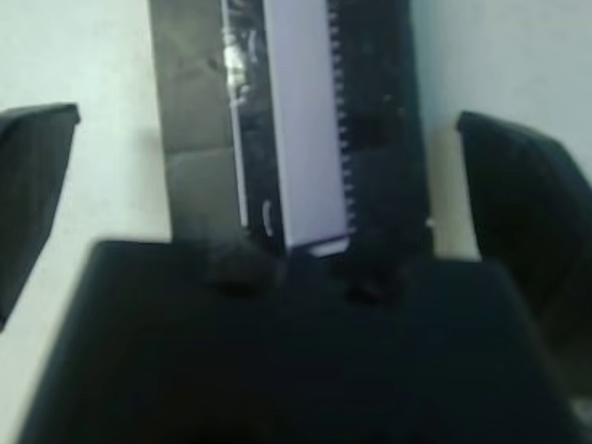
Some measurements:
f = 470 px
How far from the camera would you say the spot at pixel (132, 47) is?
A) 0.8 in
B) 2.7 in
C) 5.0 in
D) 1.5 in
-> C) 5.0 in
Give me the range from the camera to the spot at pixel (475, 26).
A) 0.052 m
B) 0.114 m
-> B) 0.114 m
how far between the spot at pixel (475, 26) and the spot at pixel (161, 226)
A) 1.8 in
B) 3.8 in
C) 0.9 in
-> B) 3.8 in
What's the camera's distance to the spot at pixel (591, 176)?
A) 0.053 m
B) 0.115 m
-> B) 0.115 m
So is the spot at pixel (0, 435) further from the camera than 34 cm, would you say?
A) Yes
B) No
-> B) No
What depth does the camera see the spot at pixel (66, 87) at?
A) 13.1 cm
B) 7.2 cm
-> A) 13.1 cm
